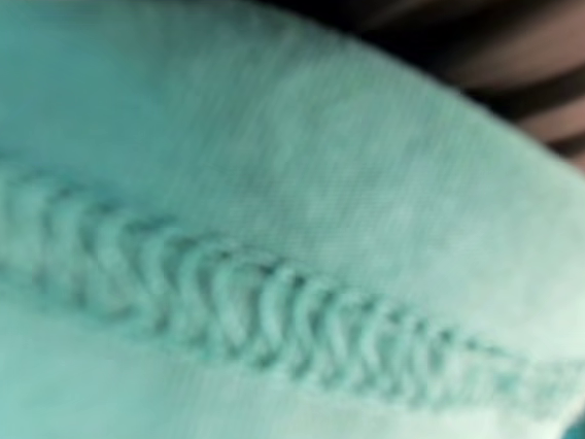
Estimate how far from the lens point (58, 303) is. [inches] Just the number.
2.0

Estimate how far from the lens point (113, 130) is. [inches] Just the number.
2.0

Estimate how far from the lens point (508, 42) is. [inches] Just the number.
2.5

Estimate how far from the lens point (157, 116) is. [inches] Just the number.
2.0

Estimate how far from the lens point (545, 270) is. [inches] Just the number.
2.4

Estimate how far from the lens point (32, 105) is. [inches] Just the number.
1.9

